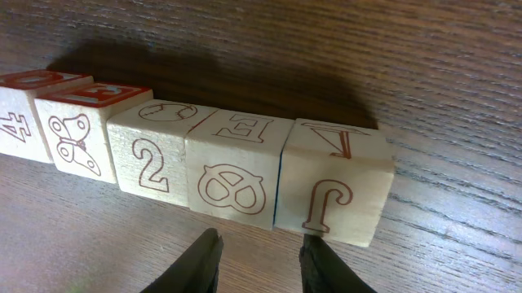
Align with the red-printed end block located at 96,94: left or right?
Left.
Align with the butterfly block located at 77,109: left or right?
Left.
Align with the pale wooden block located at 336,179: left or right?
Right.
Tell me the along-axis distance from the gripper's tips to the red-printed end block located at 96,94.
Around 2.7 cm.
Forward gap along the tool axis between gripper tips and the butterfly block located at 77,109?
Around 1.4 cm.
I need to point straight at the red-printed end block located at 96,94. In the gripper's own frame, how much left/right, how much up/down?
Left: 6.2 cm, then up: 4.7 cm.
